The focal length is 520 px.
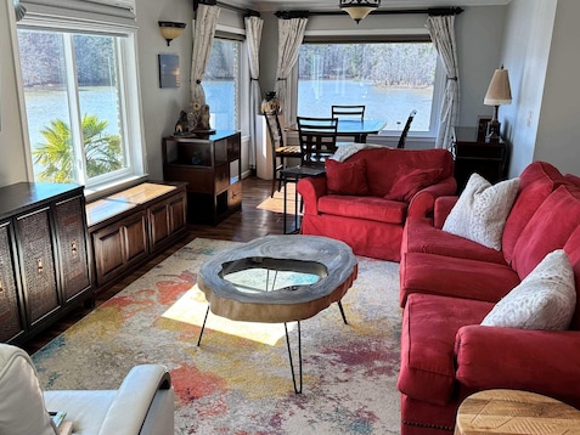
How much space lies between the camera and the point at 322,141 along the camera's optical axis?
22.1 ft

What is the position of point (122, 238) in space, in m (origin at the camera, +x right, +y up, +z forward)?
(-1.30, -0.17, 3.97)

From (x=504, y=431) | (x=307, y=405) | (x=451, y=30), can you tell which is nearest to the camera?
(x=504, y=431)

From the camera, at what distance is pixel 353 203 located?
15.0 feet

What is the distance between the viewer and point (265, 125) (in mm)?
7618

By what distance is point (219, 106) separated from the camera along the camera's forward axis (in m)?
6.99

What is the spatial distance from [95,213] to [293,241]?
1.61m

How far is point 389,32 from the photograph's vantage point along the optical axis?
7.58m

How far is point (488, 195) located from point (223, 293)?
1.96 meters

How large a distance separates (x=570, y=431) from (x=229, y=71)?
6.45 m

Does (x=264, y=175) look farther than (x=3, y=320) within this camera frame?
Yes

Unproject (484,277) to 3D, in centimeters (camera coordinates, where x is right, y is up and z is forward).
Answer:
(105, -33, 288)

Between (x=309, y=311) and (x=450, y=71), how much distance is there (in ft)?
19.4

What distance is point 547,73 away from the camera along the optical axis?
430 cm

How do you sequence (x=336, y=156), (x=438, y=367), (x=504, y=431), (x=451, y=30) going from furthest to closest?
(x=451, y=30) → (x=336, y=156) → (x=438, y=367) → (x=504, y=431)

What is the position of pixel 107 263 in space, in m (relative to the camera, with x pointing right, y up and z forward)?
(-1.36, -0.34, 3.80)

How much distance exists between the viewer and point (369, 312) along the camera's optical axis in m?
3.53

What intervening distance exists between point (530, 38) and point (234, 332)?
4.06m

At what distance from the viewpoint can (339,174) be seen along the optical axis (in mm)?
4811

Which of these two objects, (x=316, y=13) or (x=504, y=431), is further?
(x=316, y=13)

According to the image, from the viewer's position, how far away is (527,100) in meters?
5.00

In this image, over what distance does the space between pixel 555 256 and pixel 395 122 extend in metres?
5.94

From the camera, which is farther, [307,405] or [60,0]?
[60,0]
